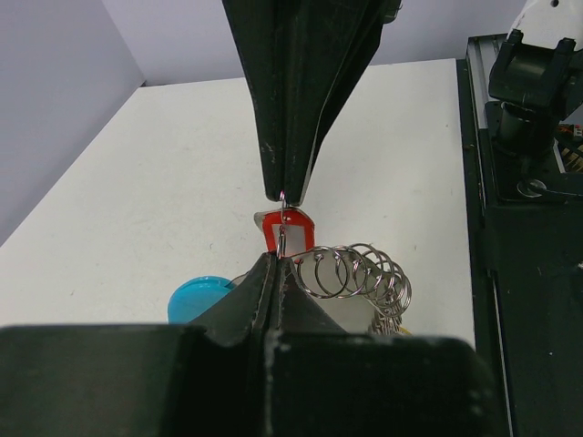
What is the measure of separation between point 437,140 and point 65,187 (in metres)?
0.648

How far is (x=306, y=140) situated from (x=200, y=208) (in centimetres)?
43.8

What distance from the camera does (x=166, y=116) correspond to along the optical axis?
74.3 centimetres

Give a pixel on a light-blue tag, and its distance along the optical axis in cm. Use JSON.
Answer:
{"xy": [198, 296], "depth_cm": 17.0}

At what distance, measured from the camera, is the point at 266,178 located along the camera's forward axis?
0.435ft

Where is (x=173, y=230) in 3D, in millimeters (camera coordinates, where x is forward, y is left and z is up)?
(518, 168, -12)

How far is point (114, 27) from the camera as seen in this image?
31.75 inches

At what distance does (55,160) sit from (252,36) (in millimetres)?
746

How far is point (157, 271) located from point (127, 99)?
570mm

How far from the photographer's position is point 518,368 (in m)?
0.309

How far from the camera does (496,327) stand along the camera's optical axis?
336mm

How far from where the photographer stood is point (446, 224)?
1.380 ft

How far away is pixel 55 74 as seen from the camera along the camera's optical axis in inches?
26.83

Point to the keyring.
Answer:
(357,271)

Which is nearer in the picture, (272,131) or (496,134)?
(272,131)

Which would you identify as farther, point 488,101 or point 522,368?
point 488,101

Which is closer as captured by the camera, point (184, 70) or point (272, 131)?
point (272, 131)

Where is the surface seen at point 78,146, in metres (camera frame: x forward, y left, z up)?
(0.742, 0.441, 0.160)

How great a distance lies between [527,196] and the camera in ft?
1.343
